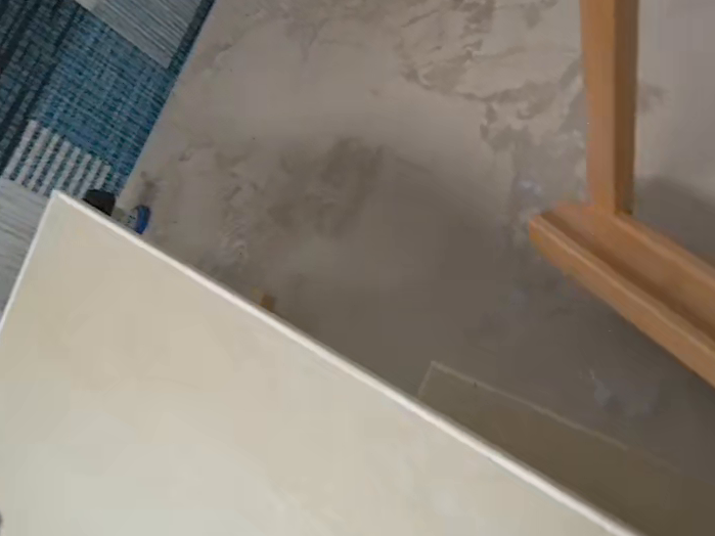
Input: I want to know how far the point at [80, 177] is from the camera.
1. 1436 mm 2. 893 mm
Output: 2
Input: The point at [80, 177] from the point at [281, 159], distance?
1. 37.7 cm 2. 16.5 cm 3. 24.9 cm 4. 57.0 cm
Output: 1
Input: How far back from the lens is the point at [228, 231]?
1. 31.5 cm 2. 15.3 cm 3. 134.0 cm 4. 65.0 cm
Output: 4
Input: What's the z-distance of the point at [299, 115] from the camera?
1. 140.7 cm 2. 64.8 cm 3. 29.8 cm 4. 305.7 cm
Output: 2
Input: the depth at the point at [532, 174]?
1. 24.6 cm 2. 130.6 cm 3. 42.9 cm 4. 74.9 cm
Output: 3
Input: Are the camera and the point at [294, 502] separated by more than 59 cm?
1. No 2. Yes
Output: 1
